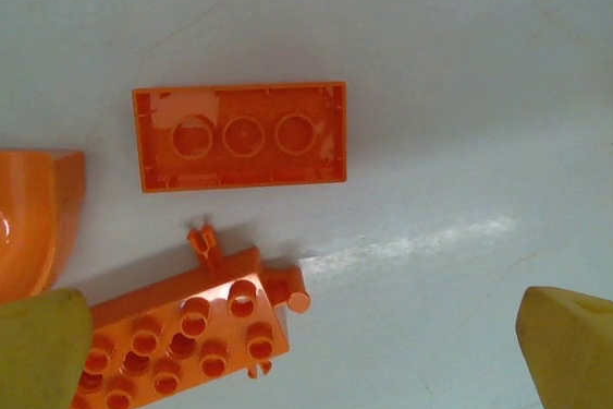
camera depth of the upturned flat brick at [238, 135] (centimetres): 13.4
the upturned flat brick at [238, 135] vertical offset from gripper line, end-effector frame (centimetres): up 1.8
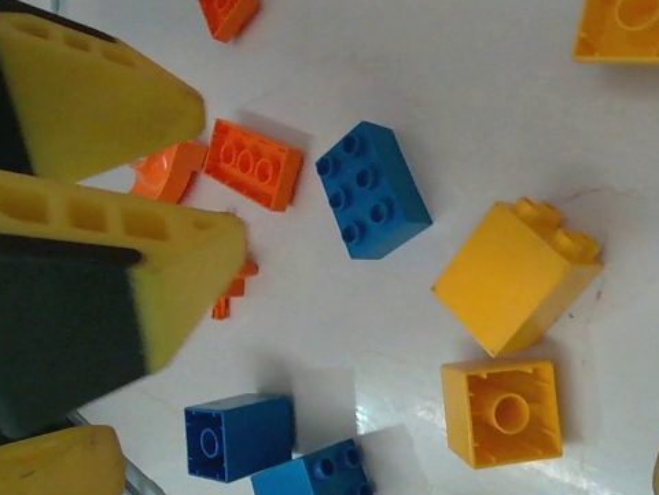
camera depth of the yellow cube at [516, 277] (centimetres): 16.3
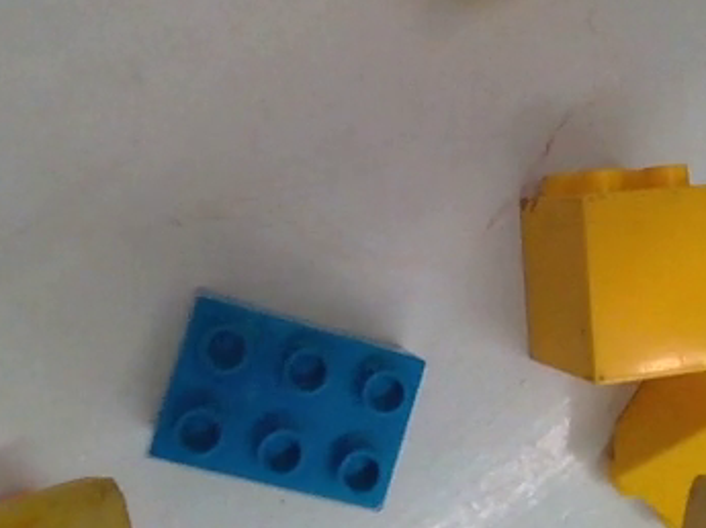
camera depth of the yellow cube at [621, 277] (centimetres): 16.0
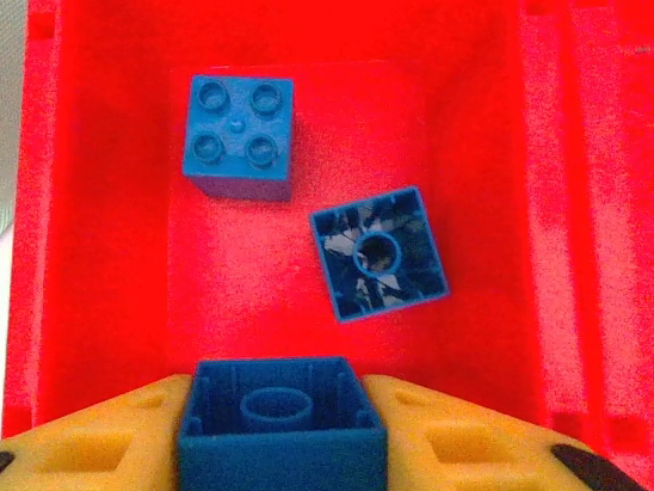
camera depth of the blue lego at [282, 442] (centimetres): 6.9
